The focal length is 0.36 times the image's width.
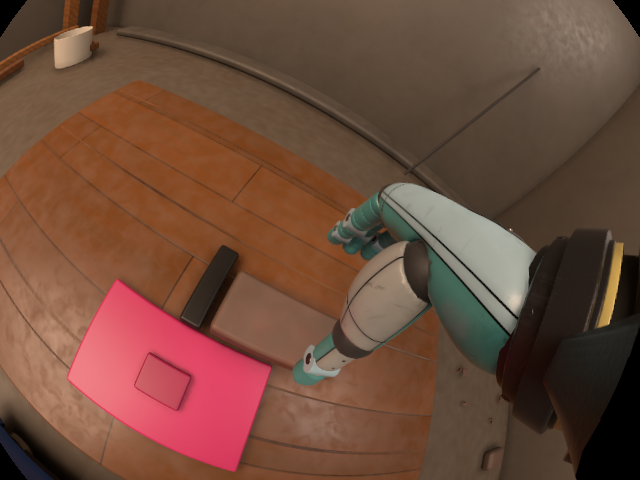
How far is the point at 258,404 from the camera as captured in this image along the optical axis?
0.262 metres

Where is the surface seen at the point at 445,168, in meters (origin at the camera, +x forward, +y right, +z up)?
(1.175, 0.749, 0.427)

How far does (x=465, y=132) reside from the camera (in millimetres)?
973

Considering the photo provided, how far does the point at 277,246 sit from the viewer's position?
42.9cm

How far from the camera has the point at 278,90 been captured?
2.963ft

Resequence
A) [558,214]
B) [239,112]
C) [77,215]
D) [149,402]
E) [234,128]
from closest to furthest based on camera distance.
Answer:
[149,402] < [77,215] < [234,128] < [239,112] < [558,214]

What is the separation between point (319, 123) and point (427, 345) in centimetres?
90.1

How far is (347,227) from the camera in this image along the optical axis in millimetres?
190

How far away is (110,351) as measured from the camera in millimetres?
192

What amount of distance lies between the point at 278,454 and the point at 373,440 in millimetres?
184

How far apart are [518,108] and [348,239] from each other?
135.0cm

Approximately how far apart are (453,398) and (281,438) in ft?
1.837

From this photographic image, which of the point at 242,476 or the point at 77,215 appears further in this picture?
the point at 77,215

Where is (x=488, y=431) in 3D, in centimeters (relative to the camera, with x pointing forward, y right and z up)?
(48.0, 65.1, -74.0)

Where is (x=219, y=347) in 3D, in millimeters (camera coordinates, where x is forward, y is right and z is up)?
(281, -144, -154)

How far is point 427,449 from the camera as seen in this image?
0.374m

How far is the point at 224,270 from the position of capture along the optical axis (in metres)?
0.335

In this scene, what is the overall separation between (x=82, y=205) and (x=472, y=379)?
1.171 meters

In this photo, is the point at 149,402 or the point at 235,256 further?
the point at 235,256

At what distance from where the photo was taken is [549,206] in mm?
858

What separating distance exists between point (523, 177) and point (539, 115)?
1.398ft

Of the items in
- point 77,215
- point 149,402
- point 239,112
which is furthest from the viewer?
point 239,112

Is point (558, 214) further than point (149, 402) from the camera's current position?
Yes
